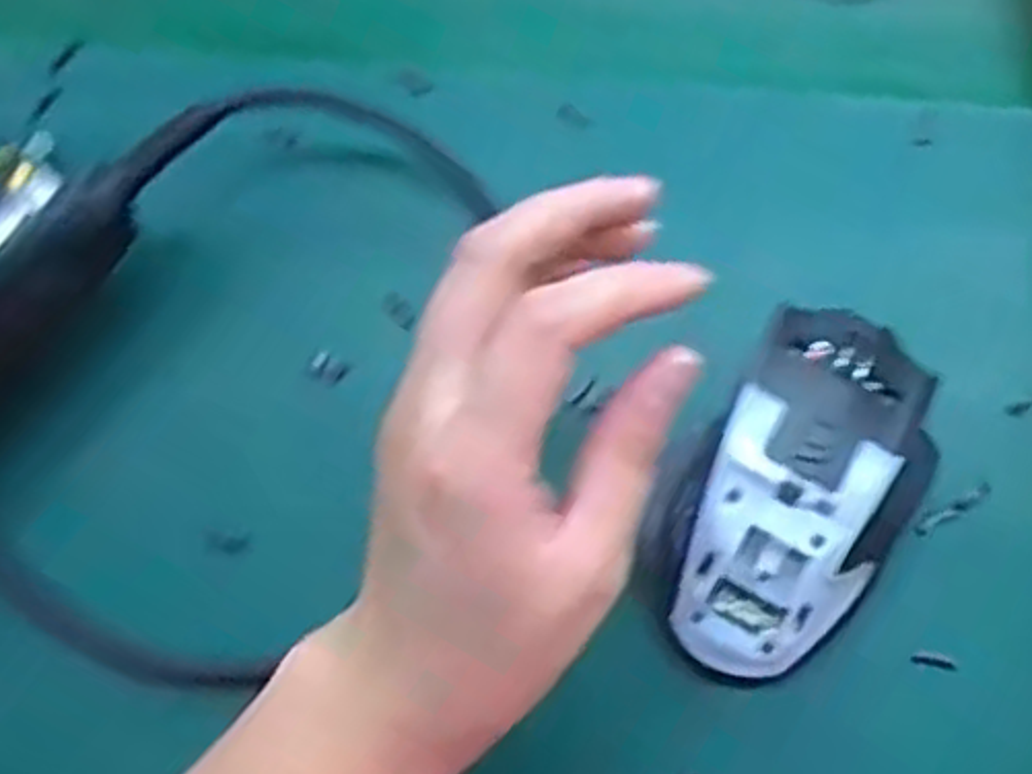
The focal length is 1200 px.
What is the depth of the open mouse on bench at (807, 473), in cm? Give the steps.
Endpoints: (897, 340), (683, 662)
Physical size ≈ 12.2 cm
Size in pixels = √((897 − 683)² + (662 − 340)²) = 387 px
Depth = focal length × physical size / size in pixels = 1200 × 12.2 / 387 = 37.8 cm
